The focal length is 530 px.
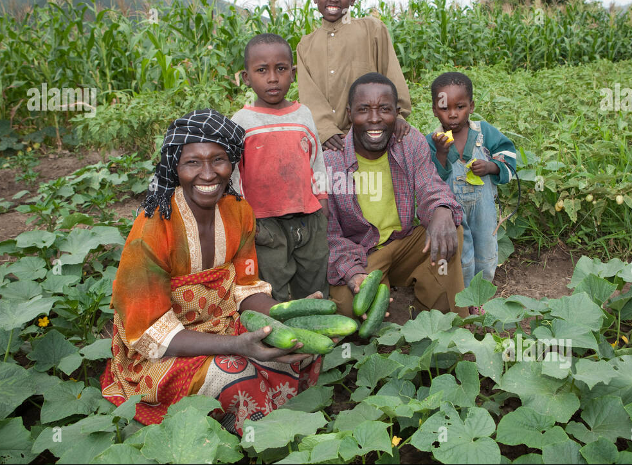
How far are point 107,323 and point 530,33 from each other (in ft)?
33.0

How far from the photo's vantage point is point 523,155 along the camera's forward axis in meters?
3.99

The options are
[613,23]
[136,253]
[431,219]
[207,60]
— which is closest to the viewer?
[136,253]

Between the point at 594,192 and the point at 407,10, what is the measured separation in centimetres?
797

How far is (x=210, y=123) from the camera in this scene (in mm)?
2346

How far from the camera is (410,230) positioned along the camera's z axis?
10.8ft

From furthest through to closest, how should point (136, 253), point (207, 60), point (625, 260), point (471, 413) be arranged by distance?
point (207, 60) → point (625, 260) → point (136, 253) → point (471, 413)

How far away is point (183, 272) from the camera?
2529mm

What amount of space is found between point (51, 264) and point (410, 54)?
24.2ft

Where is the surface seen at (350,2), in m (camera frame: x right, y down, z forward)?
(0.24, -1.62, 3.70)

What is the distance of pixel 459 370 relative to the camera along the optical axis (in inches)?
88.7

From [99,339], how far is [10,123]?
223 inches

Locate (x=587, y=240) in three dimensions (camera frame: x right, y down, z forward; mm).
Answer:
(2099, 60, 3997)

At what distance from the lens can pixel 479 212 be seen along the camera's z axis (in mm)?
3400

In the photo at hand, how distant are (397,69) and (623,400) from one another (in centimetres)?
270

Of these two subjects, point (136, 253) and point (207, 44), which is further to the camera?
point (207, 44)

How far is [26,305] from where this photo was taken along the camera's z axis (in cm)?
289

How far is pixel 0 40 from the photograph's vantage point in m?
7.53

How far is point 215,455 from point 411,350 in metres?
1.19

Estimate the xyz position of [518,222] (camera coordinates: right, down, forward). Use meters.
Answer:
(1.59, -0.08, 4.08)

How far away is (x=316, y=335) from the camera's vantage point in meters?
2.27

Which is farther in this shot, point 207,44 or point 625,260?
point 207,44
